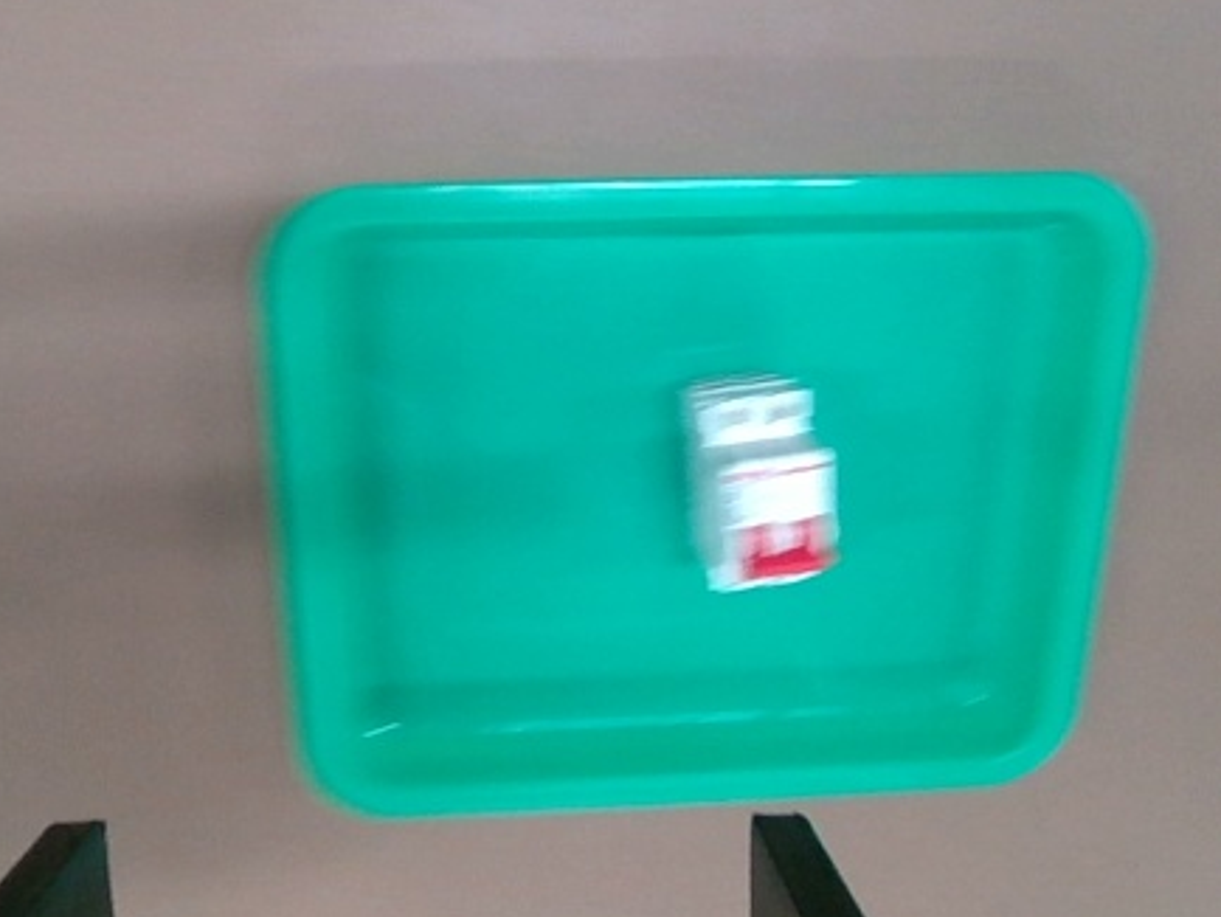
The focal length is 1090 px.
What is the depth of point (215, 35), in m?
0.390
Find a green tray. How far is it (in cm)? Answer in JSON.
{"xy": [516, 645], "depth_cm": 47.0}
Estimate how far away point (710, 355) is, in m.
0.436
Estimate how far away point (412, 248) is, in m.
0.417
